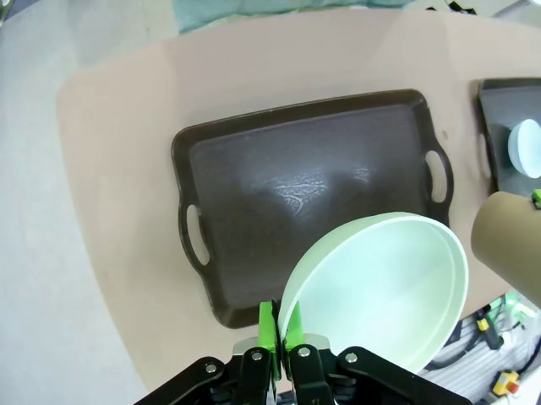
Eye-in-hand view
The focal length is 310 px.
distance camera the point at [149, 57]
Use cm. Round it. It's 37 cm away.
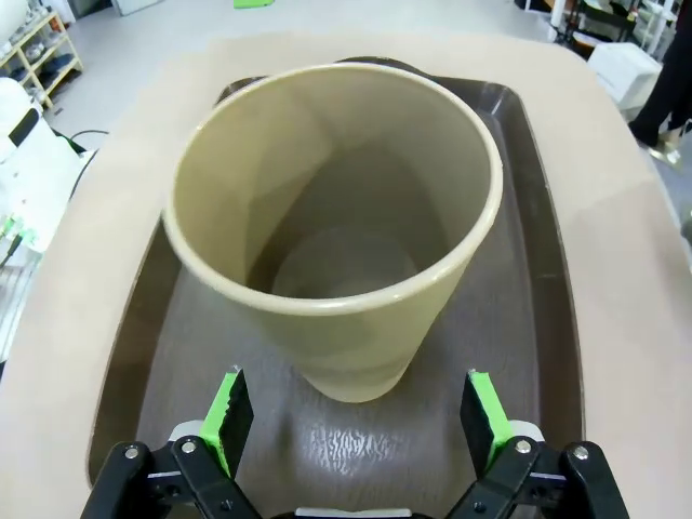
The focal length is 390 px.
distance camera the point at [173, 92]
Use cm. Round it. It's 40 cm away.
